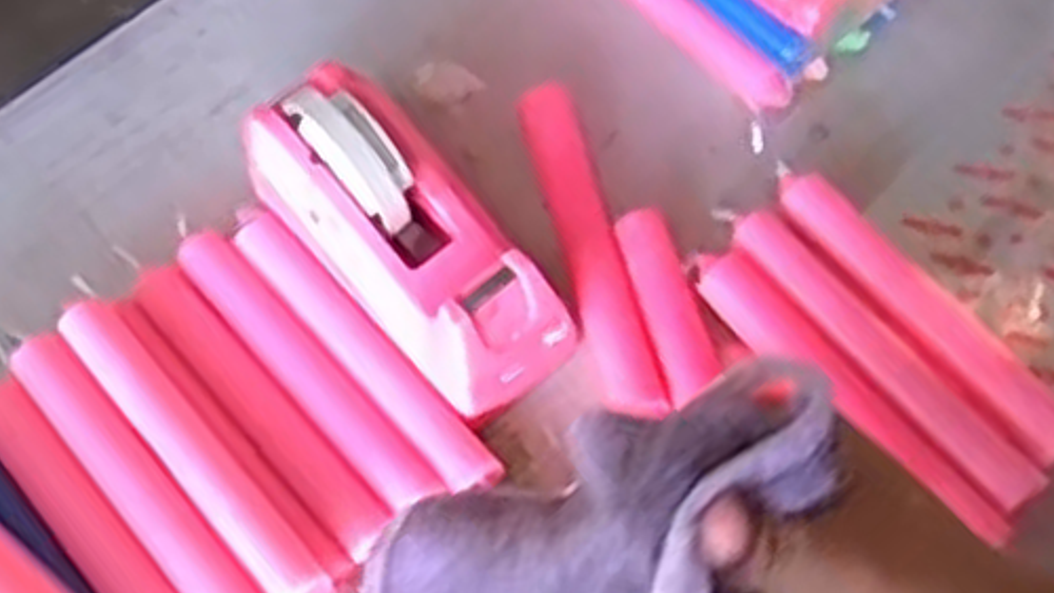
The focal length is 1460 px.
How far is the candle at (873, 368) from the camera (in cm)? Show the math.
Endpoints: (732, 226), (1020, 506)
Real size ≈ 20.0 cm
Size in pixels = √((1020 - 732)² + (506 - 226)²) = 402 px
Depth = focal length · real size / size in pixels = 1460 · 20.0 / 402 = 72.6 cm
